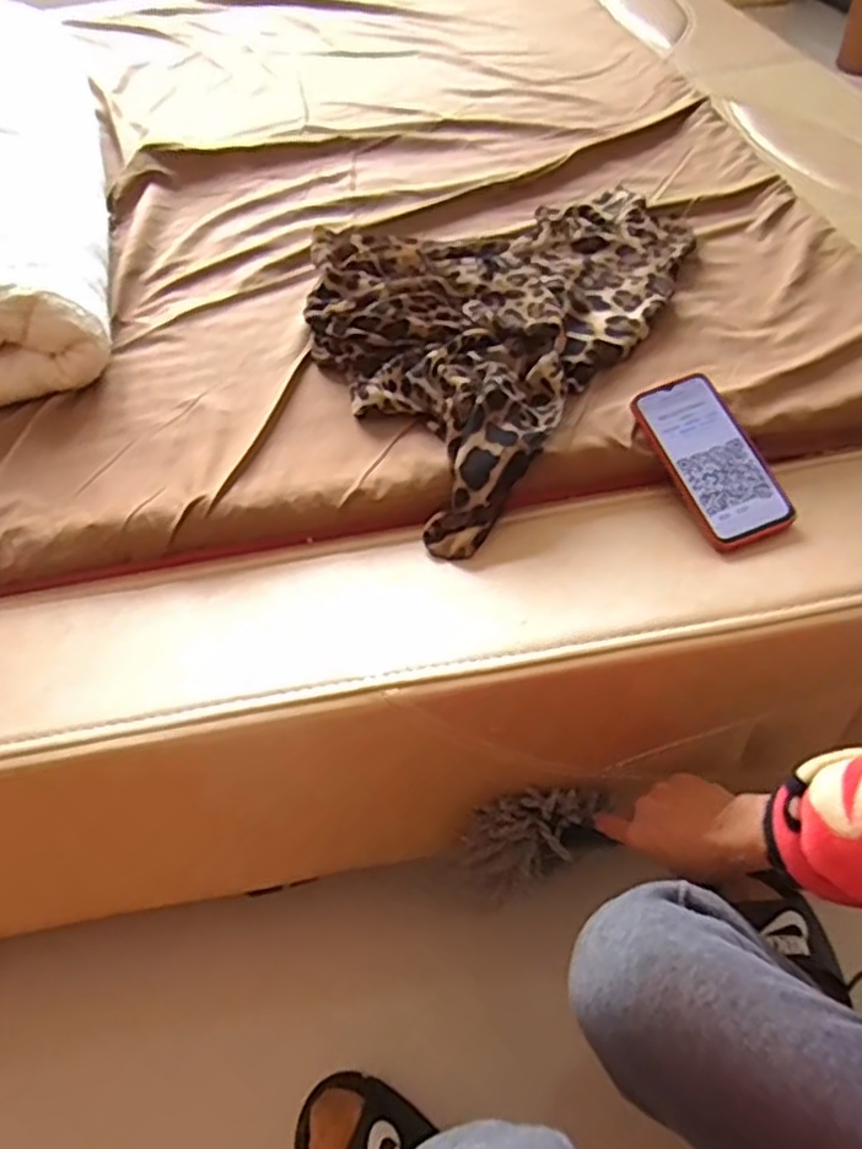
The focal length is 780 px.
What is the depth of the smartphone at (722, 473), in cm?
68.5
